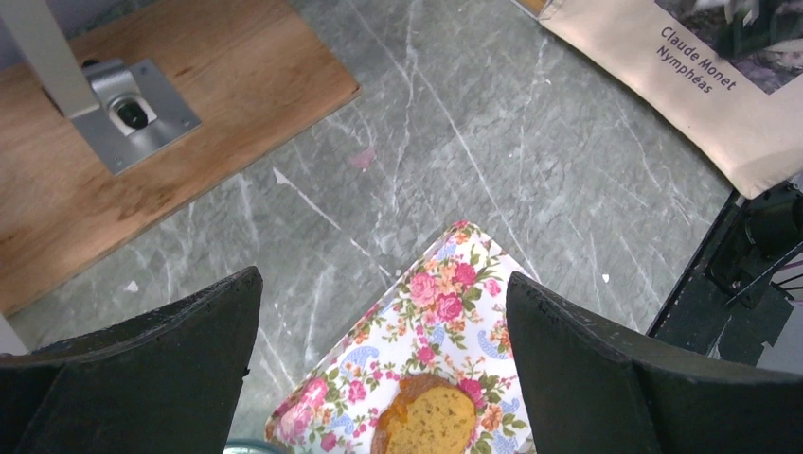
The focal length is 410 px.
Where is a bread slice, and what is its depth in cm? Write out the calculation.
Location: (431, 421)
Opposite edges: (382, 413), (475, 413)
Size in the image = 475 - 382 = 93 px
True size ~ 8.8 cm
Depth = focal length * true size / size in the image = 410 * 8.8 / 93 = 38.8 cm
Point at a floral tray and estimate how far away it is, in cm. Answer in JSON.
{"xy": [445, 284], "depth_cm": 43.7}
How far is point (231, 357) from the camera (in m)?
0.121
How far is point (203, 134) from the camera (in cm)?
43.0
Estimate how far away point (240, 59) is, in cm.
46.1
